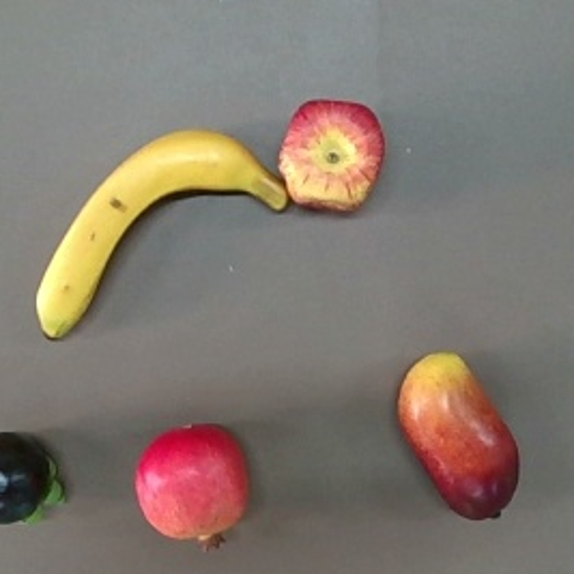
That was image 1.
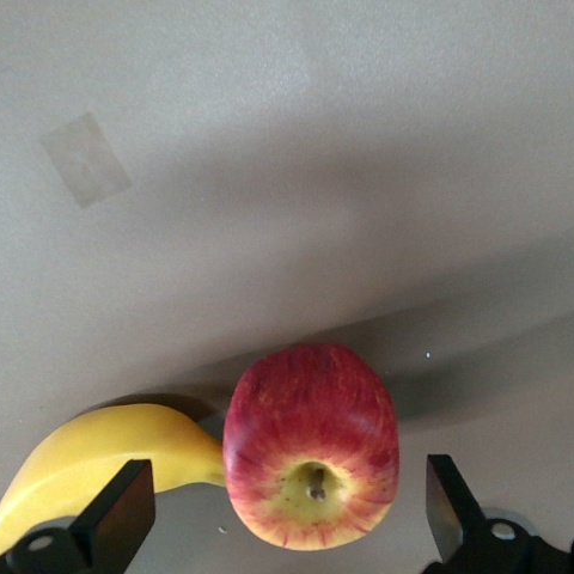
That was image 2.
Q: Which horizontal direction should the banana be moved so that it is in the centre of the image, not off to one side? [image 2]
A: right
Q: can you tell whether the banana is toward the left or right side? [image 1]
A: left
